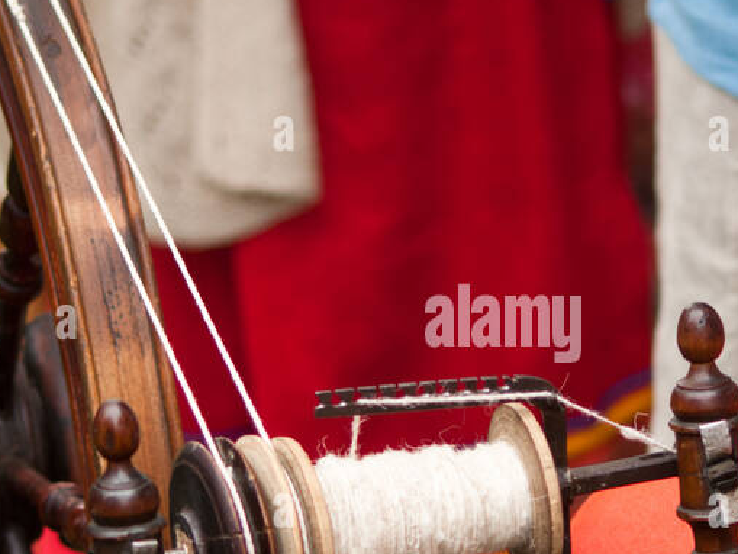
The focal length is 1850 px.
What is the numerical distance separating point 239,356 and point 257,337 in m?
0.10

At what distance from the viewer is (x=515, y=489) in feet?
2.76

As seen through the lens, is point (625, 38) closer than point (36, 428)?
No

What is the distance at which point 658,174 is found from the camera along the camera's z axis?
1654mm

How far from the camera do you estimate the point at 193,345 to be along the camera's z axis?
1.98 metres

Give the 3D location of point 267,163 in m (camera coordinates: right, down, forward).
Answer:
(-0.10, -0.11, 1.82)

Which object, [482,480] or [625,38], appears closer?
[482,480]

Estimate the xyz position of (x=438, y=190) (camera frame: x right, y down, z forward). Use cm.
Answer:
(7, -9, 197)

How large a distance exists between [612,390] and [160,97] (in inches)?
25.7

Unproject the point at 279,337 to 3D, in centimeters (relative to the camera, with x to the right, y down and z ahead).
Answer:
(-9, 6, 192)

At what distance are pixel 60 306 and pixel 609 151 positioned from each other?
4.12 feet

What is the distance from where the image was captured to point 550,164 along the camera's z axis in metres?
1.98

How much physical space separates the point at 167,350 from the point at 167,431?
0.04 m

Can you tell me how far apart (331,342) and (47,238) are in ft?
3.36

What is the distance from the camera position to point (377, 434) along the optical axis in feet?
6.10

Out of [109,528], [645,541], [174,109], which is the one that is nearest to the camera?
[109,528]

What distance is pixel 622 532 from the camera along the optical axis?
1072mm

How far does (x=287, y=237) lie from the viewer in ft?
6.27

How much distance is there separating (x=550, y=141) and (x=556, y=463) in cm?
116

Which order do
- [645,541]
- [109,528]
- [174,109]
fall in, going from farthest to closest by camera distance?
[174,109], [645,541], [109,528]

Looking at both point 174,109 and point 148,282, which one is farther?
point 174,109

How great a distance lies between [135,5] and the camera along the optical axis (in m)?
1.81

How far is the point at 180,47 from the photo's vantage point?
1850 millimetres
